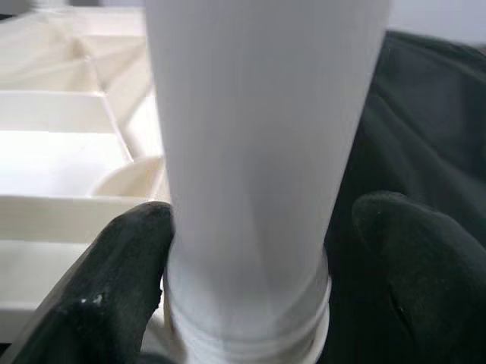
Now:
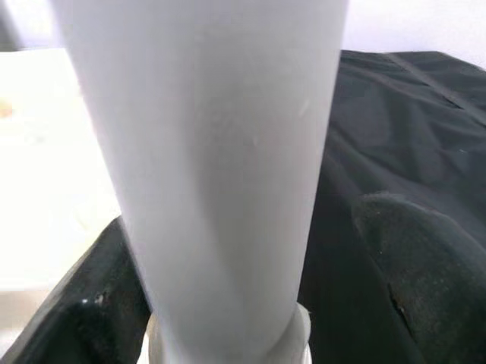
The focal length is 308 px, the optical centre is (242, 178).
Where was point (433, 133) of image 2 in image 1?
out of view
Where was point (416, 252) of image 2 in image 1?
on the gripper
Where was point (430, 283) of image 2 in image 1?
on the gripper
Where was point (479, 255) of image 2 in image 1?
on the gripper
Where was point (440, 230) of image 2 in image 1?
on the gripper
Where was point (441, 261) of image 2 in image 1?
on the gripper
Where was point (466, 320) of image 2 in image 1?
on the gripper
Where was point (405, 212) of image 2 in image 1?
on the gripper
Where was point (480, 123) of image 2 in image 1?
out of view
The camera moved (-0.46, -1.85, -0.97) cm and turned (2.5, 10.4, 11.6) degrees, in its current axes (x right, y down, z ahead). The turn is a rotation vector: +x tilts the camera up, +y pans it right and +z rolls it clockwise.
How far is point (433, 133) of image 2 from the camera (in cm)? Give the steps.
Match in image 1: out of view, so can't triangulate
Estimated depth ≈ 30.1 cm
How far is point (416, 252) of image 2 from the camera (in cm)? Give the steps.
Match in image 1: it moves with the camera, so can't triangulate
Estimated depth ≈ 7.0 cm
